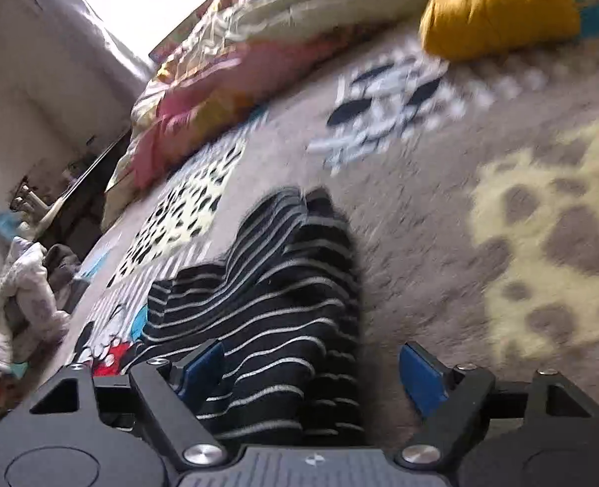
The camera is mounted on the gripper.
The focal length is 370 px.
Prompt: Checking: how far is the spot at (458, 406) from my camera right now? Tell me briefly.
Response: Roughly 0.069 metres from the viewpoint.

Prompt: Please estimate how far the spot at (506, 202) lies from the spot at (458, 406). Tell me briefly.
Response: Somewhere around 0.136 metres.

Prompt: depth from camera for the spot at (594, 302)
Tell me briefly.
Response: Depth: 0.106 metres.

